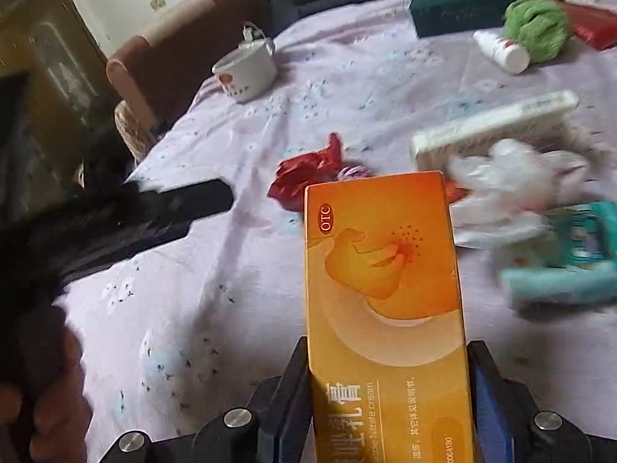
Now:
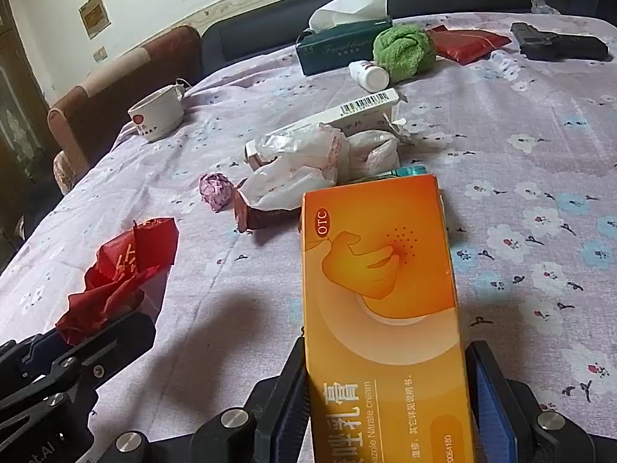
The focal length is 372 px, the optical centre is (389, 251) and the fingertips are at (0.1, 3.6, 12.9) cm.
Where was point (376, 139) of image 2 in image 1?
[571, 164]
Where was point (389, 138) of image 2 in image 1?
[584, 164]
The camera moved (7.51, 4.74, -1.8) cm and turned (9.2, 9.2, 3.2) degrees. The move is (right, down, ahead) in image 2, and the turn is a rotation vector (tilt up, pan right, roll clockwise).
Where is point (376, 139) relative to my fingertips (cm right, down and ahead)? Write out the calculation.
Match in image 1: (571, 164)
Lens distortion: too large to triangulate
Estimated depth ≈ 22.1 cm
Right of the camera ≈ -0.8 cm
Down from the camera ≈ -6.9 cm
From the fingertips = (right, down, depth) - fingertips = (-0.8, -6.9, 22.1) - (0.1, 3.6, 12.9) = (-0.9, -10.5, 9.2) cm
Is that point where the fingertips would close? no
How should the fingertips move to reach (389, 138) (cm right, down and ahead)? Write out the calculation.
Match in image 1: (584, 164)
Lens distortion: too large to triangulate
Estimated depth ≈ 22.3 cm
Right of the camera ≈ 0.0 cm
Down from the camera ≈ -7.0 cm
From the fingertips = (right, down, depth) - fingertips = (0.0, -7.0, 22.3) - (0.1, 3.6, 12.9) = (-0.1, -10.6, 9.4) cm
Is that point where the fingertips would close? no
